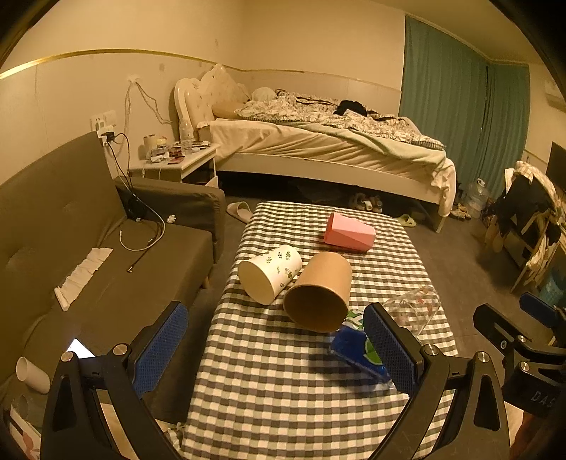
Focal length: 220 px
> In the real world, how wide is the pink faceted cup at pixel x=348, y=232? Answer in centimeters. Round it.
6
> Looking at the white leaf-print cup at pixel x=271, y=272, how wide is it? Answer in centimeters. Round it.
6
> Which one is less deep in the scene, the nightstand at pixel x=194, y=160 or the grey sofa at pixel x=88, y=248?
grey sofa
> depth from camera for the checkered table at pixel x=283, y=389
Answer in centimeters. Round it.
22
